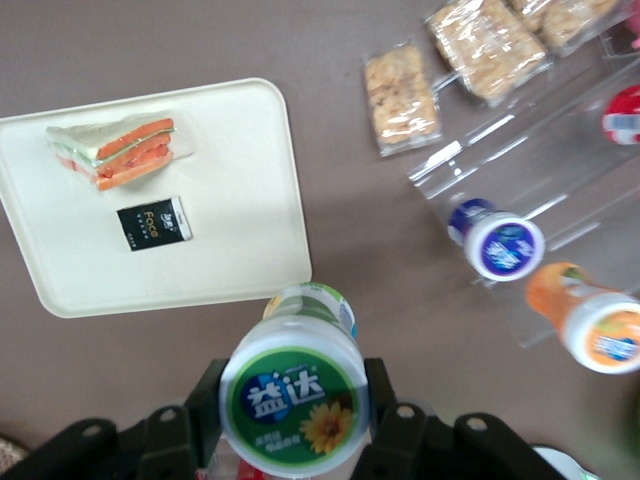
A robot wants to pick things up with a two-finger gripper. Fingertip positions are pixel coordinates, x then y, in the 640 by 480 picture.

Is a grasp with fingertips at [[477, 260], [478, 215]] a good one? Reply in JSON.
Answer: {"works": false, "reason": "too_narrow"}

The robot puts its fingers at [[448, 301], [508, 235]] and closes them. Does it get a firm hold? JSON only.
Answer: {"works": false, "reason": "finger_hits_object"}

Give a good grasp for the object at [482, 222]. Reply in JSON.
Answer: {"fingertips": [[461, 271], [525, 203]]}

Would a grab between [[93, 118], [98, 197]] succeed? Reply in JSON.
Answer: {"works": true}

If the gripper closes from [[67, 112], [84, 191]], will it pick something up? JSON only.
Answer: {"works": true}

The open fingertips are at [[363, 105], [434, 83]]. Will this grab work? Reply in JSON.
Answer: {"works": true}

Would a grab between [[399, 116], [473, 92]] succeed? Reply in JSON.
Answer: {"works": false, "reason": "finger_hits_object"}

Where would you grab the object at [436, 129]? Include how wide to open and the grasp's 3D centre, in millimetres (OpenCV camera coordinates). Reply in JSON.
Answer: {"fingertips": [[359, 107], [439, 86]], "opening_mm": 87, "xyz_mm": [80, -154, 411]}

